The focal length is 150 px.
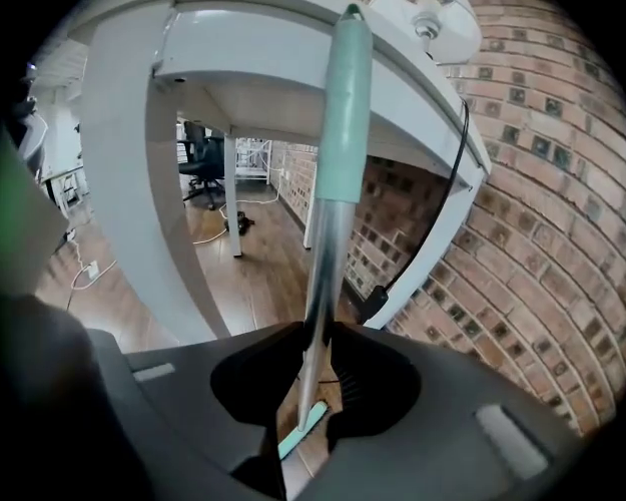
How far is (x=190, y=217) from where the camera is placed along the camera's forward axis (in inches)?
48.30

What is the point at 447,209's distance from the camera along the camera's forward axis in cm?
27.3

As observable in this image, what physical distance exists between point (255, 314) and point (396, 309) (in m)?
0.582

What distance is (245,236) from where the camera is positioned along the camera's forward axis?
3.731 ft

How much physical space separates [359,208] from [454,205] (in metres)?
0.444

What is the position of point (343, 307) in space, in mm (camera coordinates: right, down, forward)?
(157, 299, 762)

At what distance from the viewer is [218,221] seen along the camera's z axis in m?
1.252

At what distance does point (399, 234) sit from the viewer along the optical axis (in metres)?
0.504

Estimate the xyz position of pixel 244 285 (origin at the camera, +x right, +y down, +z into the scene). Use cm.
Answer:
(-36.7, 18.6, 76.9)

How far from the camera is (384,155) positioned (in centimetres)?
42.0

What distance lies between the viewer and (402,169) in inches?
17.56

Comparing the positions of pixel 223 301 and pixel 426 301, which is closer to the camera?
pixel 426 301

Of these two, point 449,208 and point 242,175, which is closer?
point 449,208

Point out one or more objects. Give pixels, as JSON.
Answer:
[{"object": "broom", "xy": [341, 146]}]

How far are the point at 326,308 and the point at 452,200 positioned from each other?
37.8cm

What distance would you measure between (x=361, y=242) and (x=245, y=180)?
102.06 inches

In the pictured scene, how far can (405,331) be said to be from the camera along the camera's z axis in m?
0.501

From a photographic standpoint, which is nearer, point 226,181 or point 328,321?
point 328,321
